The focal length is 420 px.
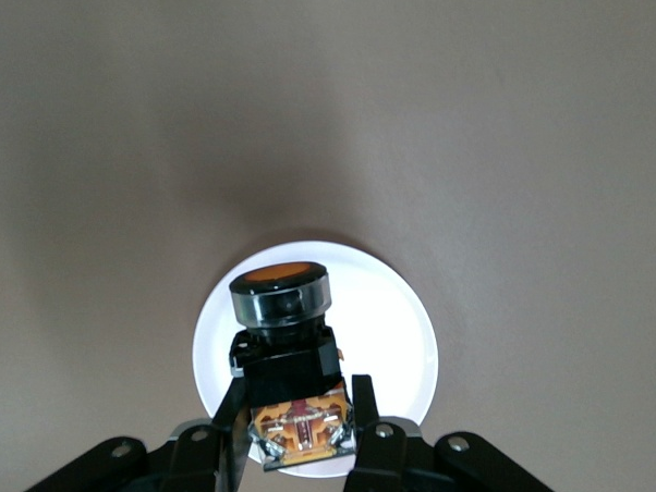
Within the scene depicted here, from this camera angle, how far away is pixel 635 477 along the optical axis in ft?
1.078

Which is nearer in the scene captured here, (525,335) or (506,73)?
(506,73)

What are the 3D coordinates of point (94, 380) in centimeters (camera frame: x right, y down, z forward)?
(-19.3, 11.1, 34.6)

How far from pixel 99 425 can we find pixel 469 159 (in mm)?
366

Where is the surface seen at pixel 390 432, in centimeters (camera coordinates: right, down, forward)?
(1.7, 5.1, 11.5)

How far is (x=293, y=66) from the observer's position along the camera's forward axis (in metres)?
0.308

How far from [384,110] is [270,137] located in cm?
8.6

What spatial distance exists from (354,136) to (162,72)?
15.2cm

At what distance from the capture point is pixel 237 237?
0.326 m

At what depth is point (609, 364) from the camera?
32.0 centimetres

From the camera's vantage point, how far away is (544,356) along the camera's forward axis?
322 millimetres

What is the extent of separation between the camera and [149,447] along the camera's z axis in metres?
0.350

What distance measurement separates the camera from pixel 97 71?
0.317 meters

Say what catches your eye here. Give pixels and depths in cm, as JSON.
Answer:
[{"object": "pink plate", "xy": [403, 341], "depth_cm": 32.2}, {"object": "orange switch", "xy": [283, 356], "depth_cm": 13.7}]

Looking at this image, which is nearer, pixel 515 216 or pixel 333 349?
pixel 333 349

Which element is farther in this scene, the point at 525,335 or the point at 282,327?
the point at 525,335

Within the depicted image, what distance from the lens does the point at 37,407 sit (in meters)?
0.352

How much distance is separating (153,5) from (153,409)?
0.316 metres
